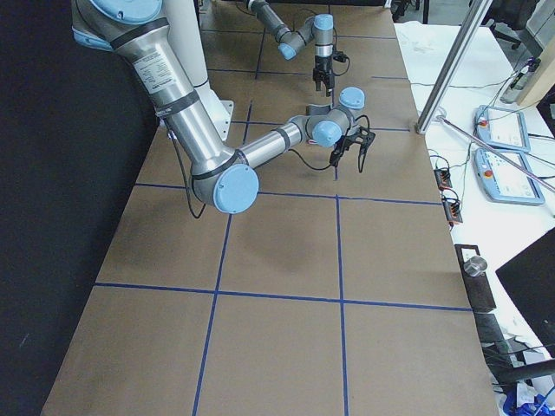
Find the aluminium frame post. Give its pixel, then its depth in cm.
(474, 16), 102.6 cm
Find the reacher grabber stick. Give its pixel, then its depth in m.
(440, 114), 1.649 m
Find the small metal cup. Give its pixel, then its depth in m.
(476, 266), 1.084 m
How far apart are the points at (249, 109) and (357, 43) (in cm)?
85.5
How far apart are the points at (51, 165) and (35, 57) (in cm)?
28.0
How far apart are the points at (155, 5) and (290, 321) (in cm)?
85.2
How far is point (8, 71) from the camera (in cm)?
72.1
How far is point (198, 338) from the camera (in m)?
0.944
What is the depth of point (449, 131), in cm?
159.7
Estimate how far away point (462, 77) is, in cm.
186.5
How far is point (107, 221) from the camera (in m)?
1.269
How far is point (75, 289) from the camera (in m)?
1.094
